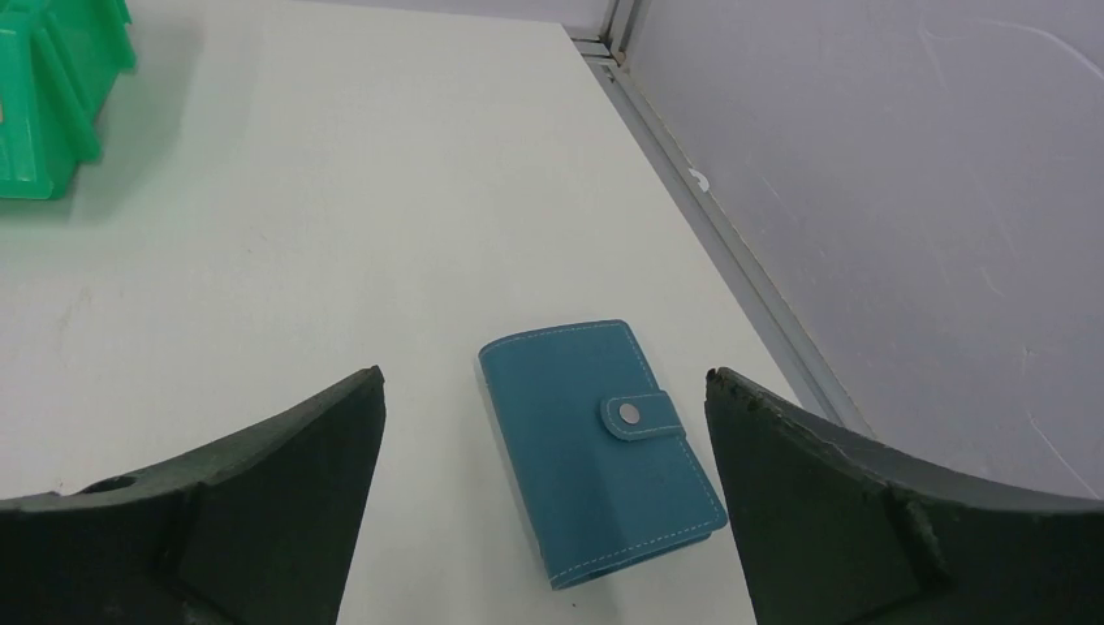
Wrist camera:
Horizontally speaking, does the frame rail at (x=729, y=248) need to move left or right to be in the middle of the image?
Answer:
left
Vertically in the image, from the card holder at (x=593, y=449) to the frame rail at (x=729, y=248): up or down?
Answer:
up
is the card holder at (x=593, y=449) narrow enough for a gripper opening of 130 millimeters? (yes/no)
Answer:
yes
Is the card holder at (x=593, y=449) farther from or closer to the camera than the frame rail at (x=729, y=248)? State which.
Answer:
closer
